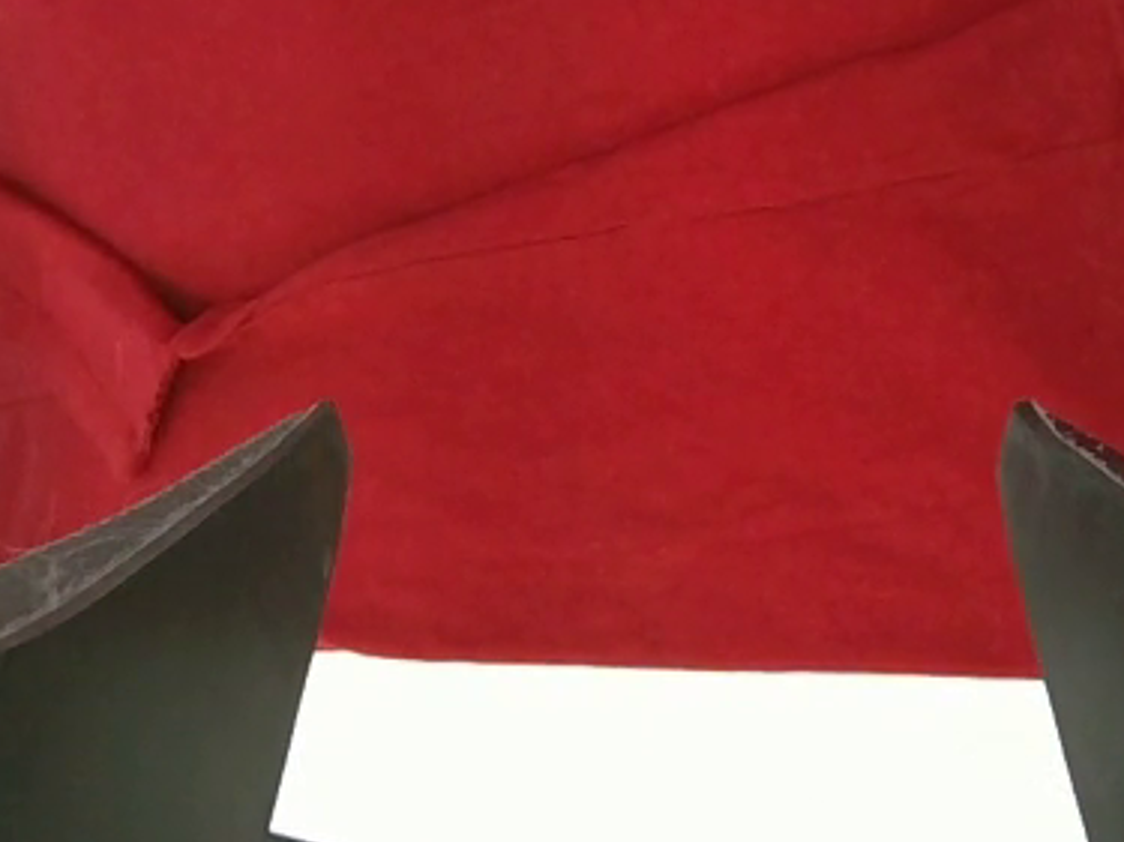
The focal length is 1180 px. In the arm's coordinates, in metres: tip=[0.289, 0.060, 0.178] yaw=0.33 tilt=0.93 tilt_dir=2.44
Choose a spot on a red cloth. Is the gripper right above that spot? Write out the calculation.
Red cloth: pixel (678, 64)
Where the gripper would land: (1053, 302)
Error right in the picture: about -0.108 m
Error up in the picture: about 0.061 m
Picture right, in the arm's axes = (cos(yaw), sin(yaw)) = (cos(0.33), sin(0.33)) = (0.946, 0.324)
Picture up, in the arm's axes = (-sin(yaw), cos(yaw)) = (-0.324, 0.946)
Move = error right * picture right + error up * picture up = -0.108 * (0.946, 0.324) + 0.061 * (-0.324, 0.946) = (-0.122, 0.023) m
New position = tip + move = (0.289, 0.060) + (-0.122, 0.023) = (0.167, 0.083) m
Length of the move = sqrt((-0.122)^2 + 0.023^2) = 0.124 m
Lined up (within 0.02 m)? 0.124 >= 0.02, so no
